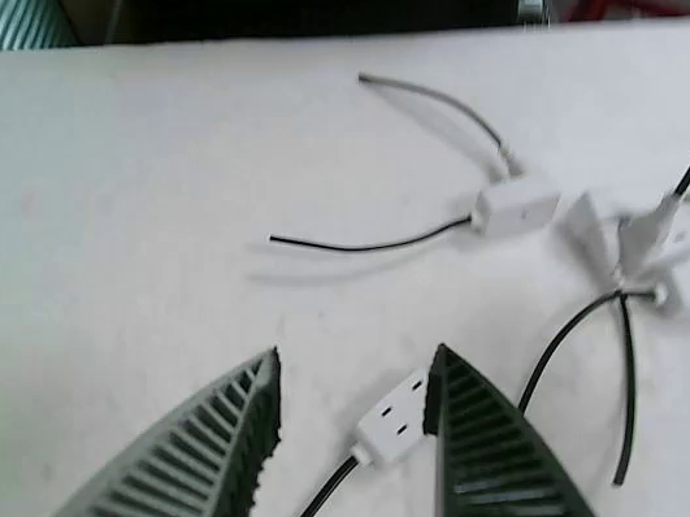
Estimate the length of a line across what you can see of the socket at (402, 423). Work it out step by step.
Actual size ≈ 2.6 cm
Endpoints: (379, 400), (418, 439)
Apparent size = √((418 - 379)² + (439 - 400)²) = 55 px
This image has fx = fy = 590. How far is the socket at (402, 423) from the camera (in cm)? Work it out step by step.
Distance from the camera = focal length × actual size / apparent size = 590 × 2.6 / 55 = 27.9 cm
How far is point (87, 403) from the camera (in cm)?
30.1
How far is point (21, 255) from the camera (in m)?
0.337
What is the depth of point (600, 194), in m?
0.333
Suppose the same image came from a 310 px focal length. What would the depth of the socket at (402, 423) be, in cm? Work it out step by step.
Distance from the camera = focal length × actual size / apparent size = 310 × 2.6 / 55 = 14.7 cm
